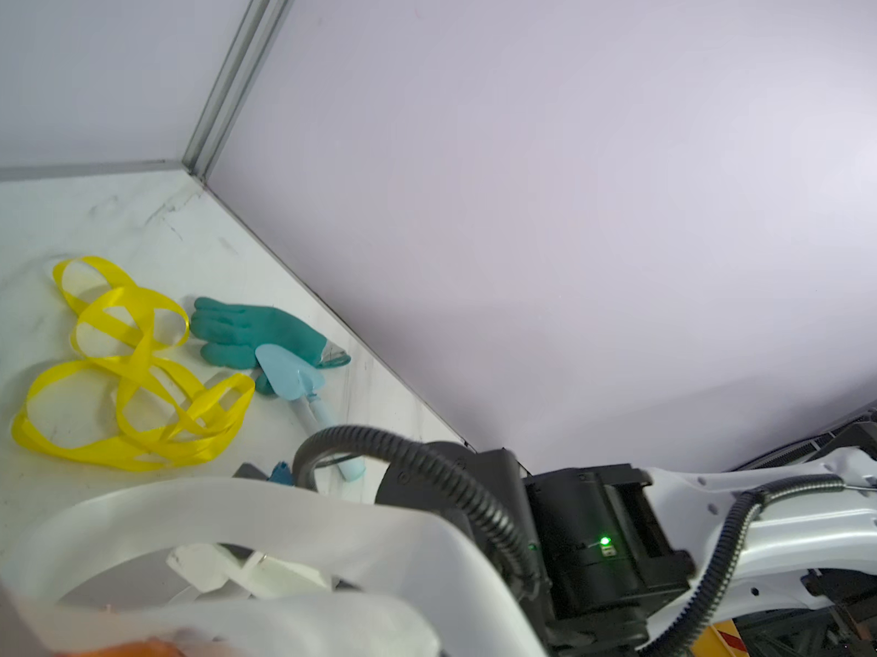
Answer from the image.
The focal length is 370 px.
The pale blue trowel at <296, 375> sits on which side of the fingers, left or right?
Left
Distance the end effector must still advance to draw level with the pale blue trowel at <296, 375>? I need it in cm.
Roughly 32.2 cm
